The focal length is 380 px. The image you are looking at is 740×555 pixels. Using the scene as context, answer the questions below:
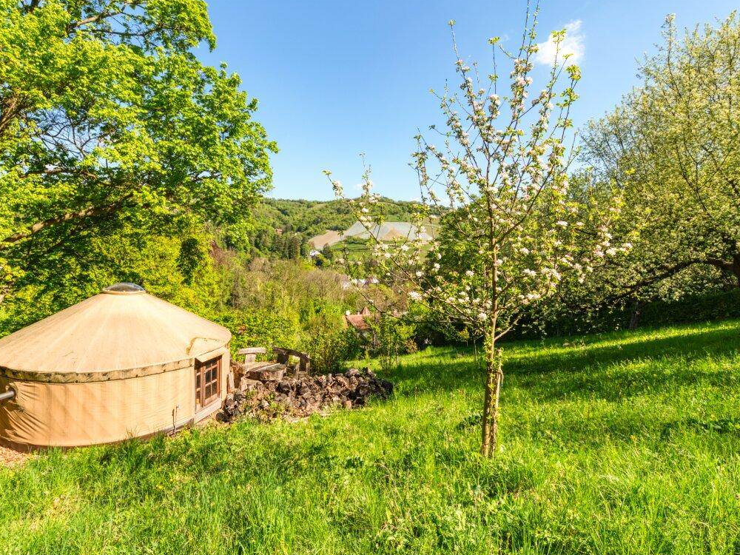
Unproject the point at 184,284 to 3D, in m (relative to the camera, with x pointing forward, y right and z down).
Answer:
(20.41, -10.79, 0.32)

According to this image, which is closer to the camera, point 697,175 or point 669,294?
point 697,175

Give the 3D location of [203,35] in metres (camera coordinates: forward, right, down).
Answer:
(12.66, -6.23, -8.93)

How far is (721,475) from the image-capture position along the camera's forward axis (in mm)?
4340

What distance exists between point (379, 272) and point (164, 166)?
31.6 feet

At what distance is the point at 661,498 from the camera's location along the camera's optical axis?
3.97 metres

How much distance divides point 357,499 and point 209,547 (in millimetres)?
1575

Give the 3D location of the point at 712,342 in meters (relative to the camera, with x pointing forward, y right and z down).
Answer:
(12.81, 9.68, 1.76)

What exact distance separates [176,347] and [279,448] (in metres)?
6.81

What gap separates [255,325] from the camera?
20237mm

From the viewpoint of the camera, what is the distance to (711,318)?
25556mm

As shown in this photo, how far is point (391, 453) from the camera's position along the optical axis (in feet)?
19.3

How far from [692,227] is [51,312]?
21909 mm

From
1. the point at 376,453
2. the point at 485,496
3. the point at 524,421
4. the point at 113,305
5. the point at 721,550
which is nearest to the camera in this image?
the point at 721,550

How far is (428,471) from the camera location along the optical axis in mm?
5025

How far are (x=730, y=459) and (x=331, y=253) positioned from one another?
208 inches

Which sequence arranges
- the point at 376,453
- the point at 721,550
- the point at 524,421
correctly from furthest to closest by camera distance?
1. the point at 524,421
2. the point at 376,453
3. the point at 721,550

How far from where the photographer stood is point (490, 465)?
16.3ft

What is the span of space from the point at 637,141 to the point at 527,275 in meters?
13.7

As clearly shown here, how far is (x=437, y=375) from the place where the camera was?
14985 mm

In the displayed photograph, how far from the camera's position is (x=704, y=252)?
37.6 feet

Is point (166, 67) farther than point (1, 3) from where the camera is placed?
Yes

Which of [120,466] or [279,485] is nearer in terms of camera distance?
[279,485]
